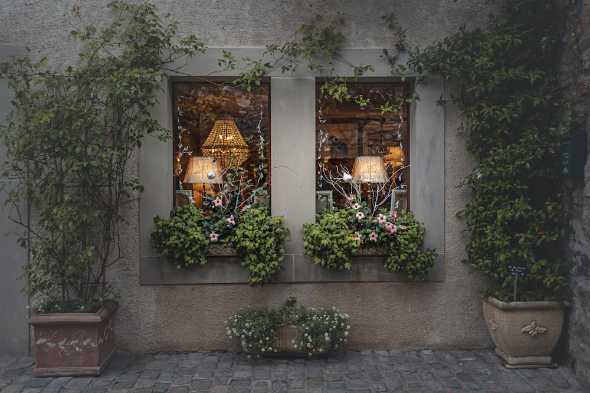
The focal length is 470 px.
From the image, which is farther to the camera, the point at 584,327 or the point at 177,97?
the point at 177,97

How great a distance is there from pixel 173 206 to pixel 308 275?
5.46 feet

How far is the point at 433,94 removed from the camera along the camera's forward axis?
16.6ft

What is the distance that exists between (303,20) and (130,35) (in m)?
1.79

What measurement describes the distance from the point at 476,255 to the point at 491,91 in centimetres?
169

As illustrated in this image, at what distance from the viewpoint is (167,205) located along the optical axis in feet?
16.3

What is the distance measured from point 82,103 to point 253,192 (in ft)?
6.37

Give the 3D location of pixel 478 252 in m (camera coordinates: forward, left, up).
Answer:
(4.85, -1.90, -0.59)

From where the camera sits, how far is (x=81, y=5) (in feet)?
16.0

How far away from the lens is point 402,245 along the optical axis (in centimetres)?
485

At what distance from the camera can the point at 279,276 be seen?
16.4 ft

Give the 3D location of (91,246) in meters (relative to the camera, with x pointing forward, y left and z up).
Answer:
(4.31, 1.88, -0.47)

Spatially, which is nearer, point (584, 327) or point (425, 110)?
point (584, 327)

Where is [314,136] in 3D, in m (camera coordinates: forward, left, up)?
(5.13, -0.22, 0.66)

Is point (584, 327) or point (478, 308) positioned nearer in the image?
point (584, 327)

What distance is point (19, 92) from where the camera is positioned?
431cm

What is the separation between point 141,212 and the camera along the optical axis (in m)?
4.93

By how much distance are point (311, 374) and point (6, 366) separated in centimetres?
301

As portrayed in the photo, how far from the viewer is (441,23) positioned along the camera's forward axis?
198 inches

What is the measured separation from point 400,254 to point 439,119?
1.51 m

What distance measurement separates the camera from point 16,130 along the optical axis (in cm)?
475
